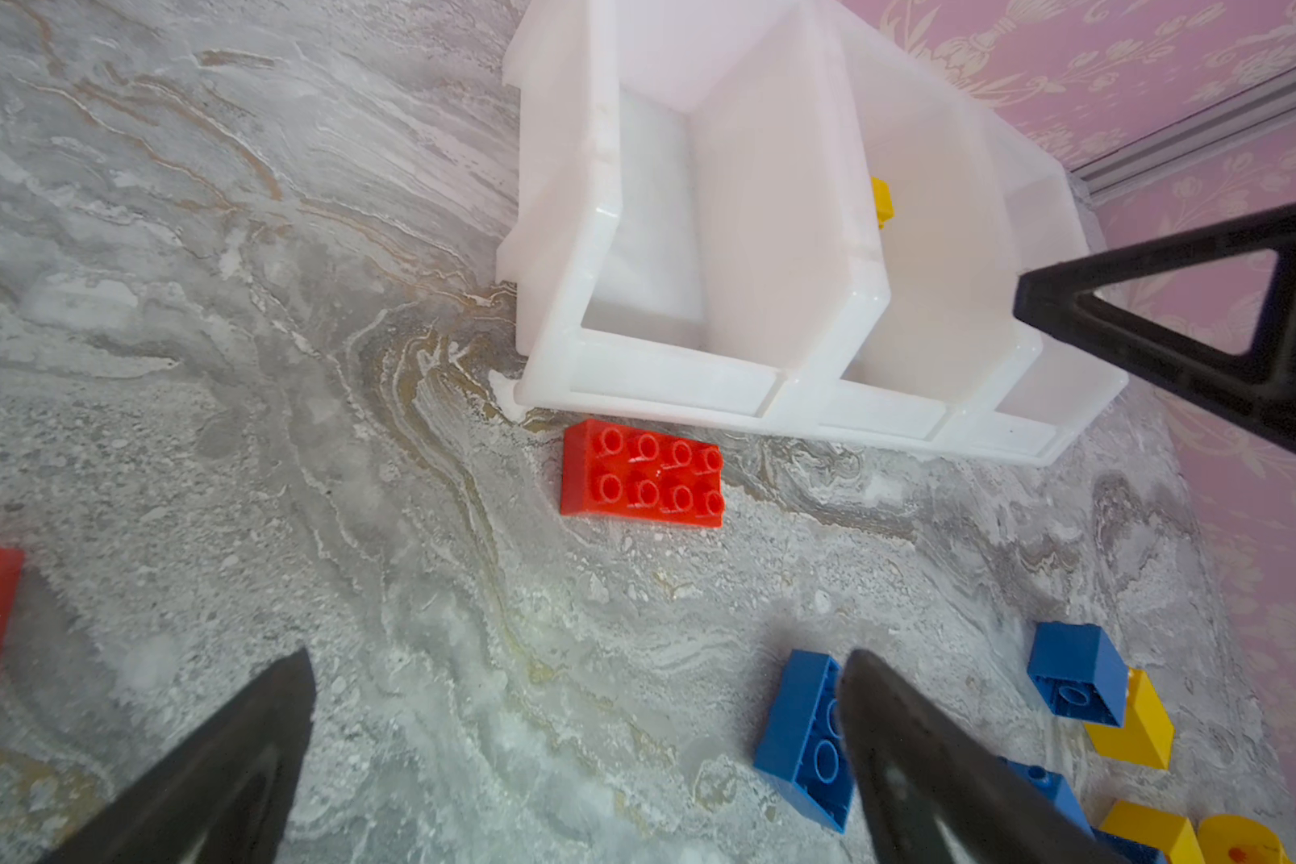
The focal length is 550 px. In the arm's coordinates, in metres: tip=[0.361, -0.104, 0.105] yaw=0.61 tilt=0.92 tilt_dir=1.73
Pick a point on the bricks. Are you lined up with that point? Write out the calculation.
Bricks: pixel (641, 473)
Going straight down, the gripper lands at: (424, 635)
Offset right in the picture ~ 0.073 m
Offset up in the picture ~ 0.049 m
Picture right, in the arm's axes = (cos(yaw), sin(yaw)) = (cos(0.61), sin(0.61)) = (0.820, 0.573)
Picture up, in the arm's axes = (-sin(yaw), cos(yaw)) = (-0.573, 0.820)
Move = offset right * picture right + offset up * picture up = 0.073 * (0.820, 0.573) + 0.049 * (-0.573, 0.820) = (0.032, 0.082) m
New position = tip + move = (0.361, -0.104) + (0.032, 0.082) = (0.393, -0.022) m
Length of the move = sqrt(0.032**2 + 0.082**2) = 0.088 m
Lined up (within 0.02 m)? 0.088 >= 0.02, so no
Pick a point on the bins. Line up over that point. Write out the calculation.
Bins: pixel (754, 173)
Going straight down, the gripper lands at: (424, 635)
Offset right in the picture ~ 0.124 m
Offset up in the picture ~ 0.178 m
Picture right, in the arm's axes = (cos(yaw), sin(yaw)) = (cos(0.61), sin(0.61)) = (0.820, 0.573)
Picture up, in the arm's axes = (-sin(yaw), cos(yaw)) = (-0.573, 0.820)
Move = offset right * picture right + offset up * picture up = 0.124 * (0.820, 0.573) + 0.178 * (-0.573, 0.820) = (0.000, 0.217) m
New position = tip + move = (0.361, -0.104) + (0.000, 0.217) = (0.361, 0.113) m
Length of the move = sqrt(0.000**2 + 0.217**2) = 0.217 m
Lined up before moving (within 0.02 m)? 0.217 >= 0.02, so no
